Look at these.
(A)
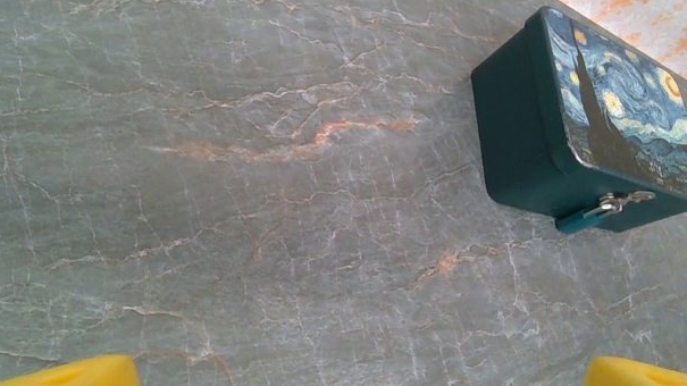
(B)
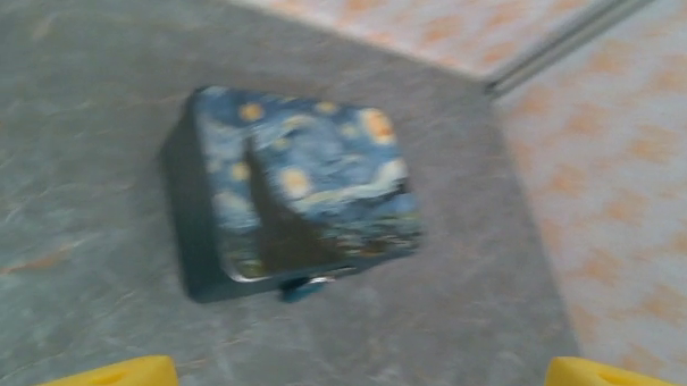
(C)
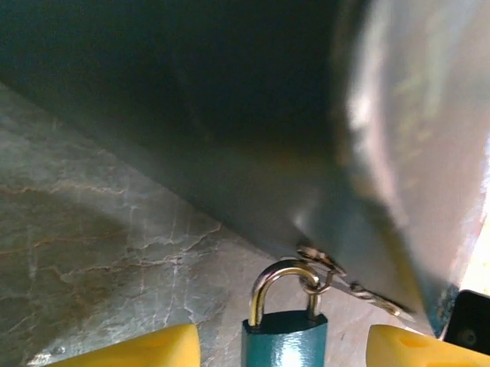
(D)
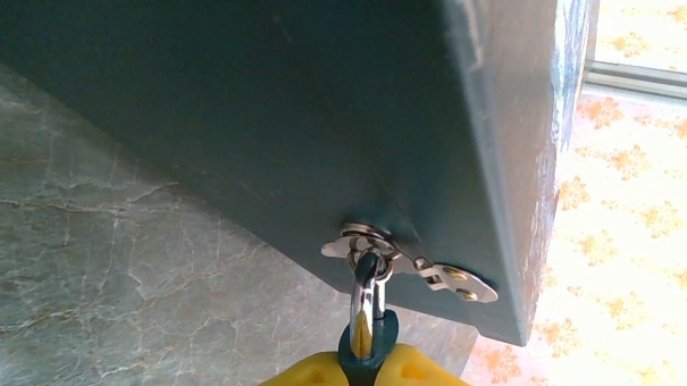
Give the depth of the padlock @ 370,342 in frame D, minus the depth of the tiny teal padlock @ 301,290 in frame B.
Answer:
-9.9 in
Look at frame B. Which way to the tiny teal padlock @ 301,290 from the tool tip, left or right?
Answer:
left
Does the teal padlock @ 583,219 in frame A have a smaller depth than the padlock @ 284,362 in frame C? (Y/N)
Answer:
N
